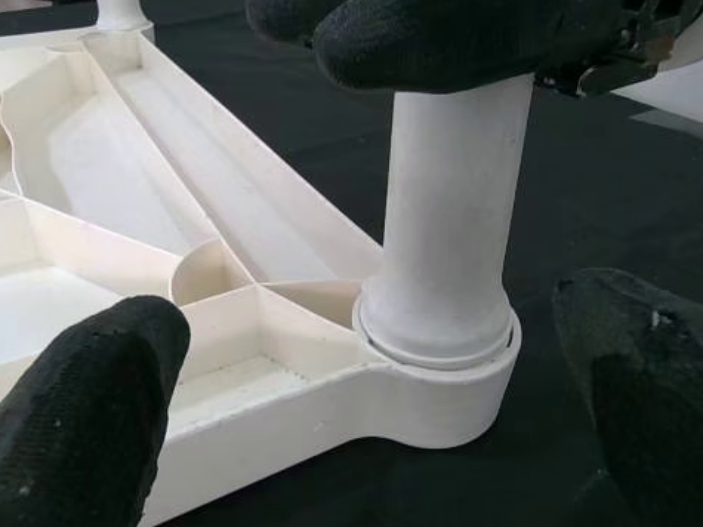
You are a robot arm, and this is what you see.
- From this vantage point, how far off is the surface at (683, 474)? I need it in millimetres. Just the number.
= 69
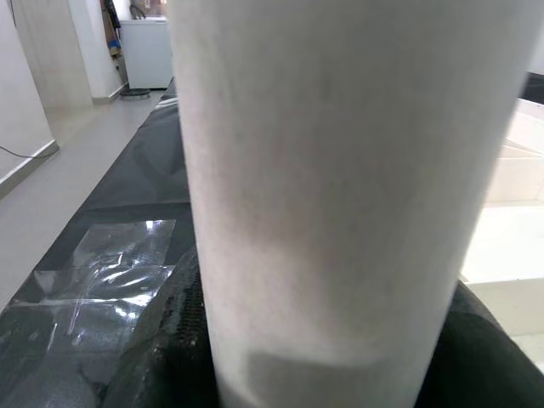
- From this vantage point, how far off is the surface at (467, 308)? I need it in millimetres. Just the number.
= 64
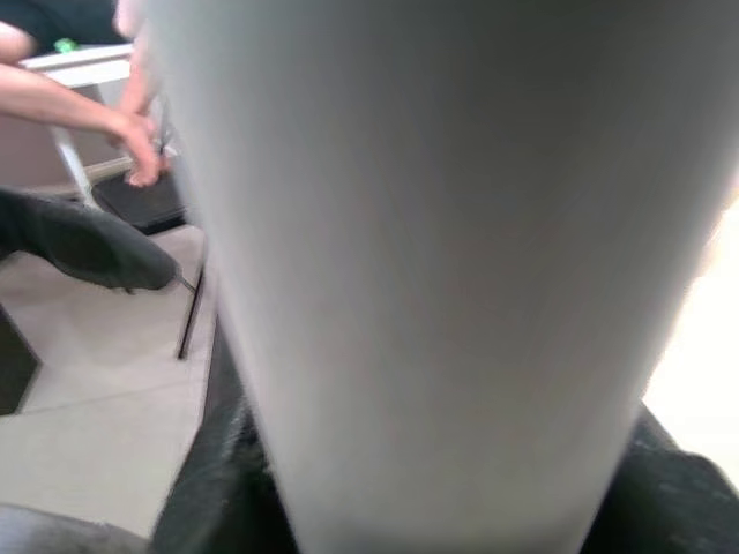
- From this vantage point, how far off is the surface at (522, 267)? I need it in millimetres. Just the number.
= 46
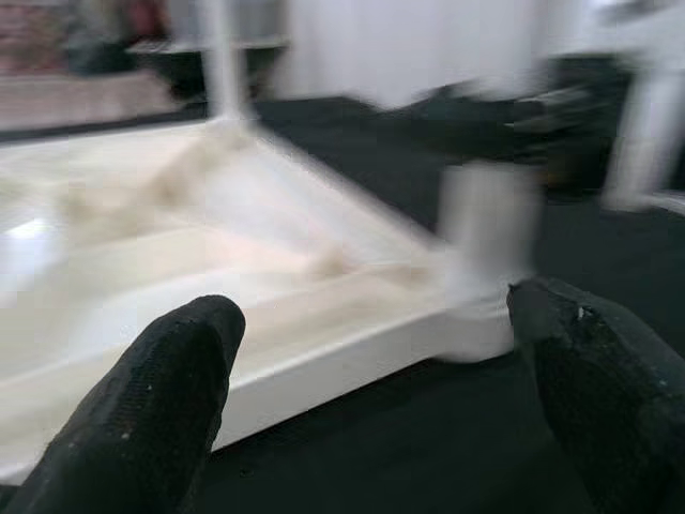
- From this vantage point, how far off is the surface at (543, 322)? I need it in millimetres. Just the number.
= 85
